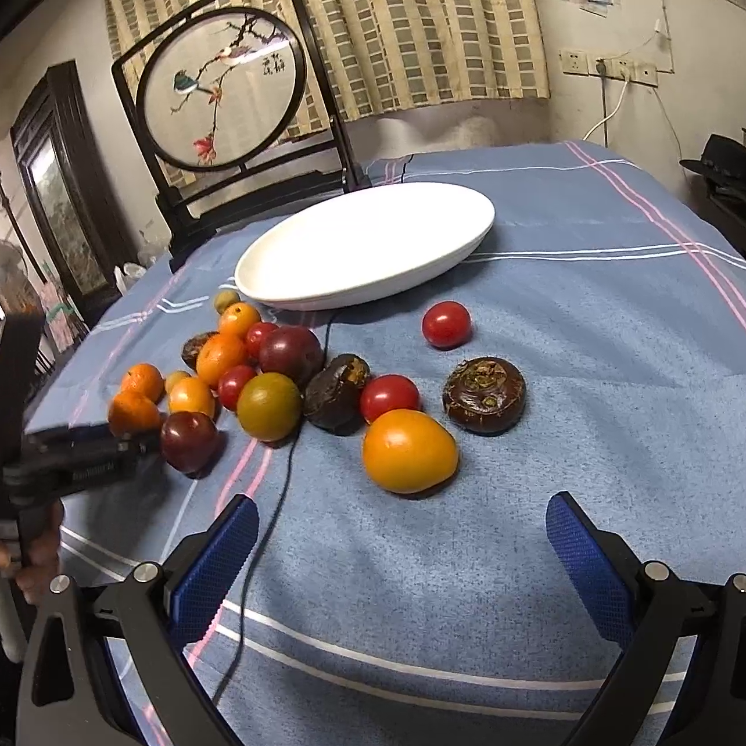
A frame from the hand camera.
What's the z-distance of the white plate from the camera? Answer in a sentence.
=> I'd say 13.4 inches.
Is it the dark brown fruit located at x=484, y=391 or the glossy orange fruit located at x=409, y=452 that's closer to the camera? Answer in a sentence.
=> It's the glossy orange fruit.
How wide should I open the fingers to get around the glossy orange fruit located at x=409, y=452? Tell me briefly.
=> Around 1.6 inches, I'd say.
0.76 inches of clearance, enough for the dark brown fruit located at x=484, y=391? Reply YES or NO.
=> NO
Tell me the distance between the camera and the red cherry tomato located at x=387, y=391. Tell me briefly.
=> Looks like 6.8 inches.
